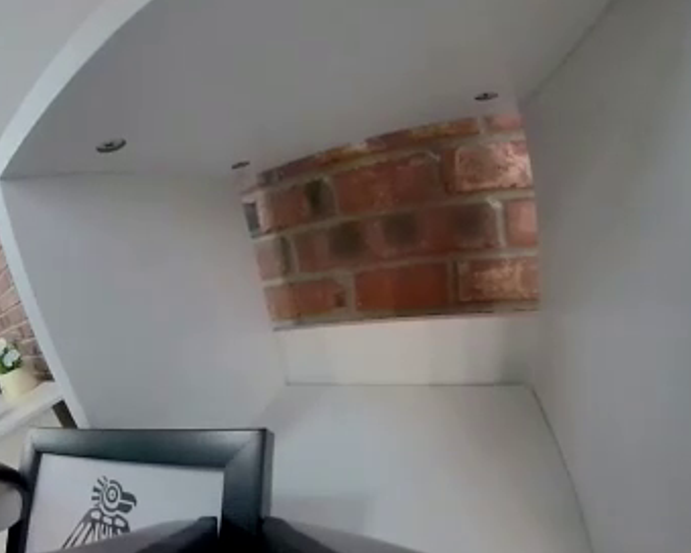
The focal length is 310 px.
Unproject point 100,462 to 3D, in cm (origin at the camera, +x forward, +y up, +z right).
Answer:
(9.1, -8.1, -10.8)

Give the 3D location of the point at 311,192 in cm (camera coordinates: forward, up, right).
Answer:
(38.6, 10.3, -3.7)

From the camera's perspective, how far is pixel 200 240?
0.233 metres

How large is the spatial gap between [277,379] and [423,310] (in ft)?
0.625

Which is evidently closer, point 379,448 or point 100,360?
point 100,360

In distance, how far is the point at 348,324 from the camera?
322 millimetres

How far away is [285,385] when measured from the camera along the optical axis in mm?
336

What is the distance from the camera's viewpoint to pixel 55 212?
0.387 feet

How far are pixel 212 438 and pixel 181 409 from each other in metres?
0.104

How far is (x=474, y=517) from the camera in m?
0.145

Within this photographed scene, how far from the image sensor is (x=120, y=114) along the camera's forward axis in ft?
0.349

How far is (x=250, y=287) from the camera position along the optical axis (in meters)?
0.300

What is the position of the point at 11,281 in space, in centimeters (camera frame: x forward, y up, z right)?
(57.6, 6.2, -95.5)

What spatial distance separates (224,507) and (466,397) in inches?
9.60

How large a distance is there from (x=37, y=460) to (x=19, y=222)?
128 mm

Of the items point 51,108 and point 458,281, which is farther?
point 458,281

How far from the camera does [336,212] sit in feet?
1.262

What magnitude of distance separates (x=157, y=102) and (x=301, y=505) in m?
0.233

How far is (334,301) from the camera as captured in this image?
0.403 m

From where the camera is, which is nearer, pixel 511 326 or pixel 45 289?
pixel 45 289

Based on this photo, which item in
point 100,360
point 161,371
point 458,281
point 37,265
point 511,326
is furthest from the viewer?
point 458,281

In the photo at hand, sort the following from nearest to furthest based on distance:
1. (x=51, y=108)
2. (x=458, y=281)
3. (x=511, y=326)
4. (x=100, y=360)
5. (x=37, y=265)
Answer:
(x=51, y=108) → (x=37, y=265) → (x=100, y=360) → (x=511, y=326) → (x=458, y=281)

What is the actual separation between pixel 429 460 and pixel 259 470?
0.487ft
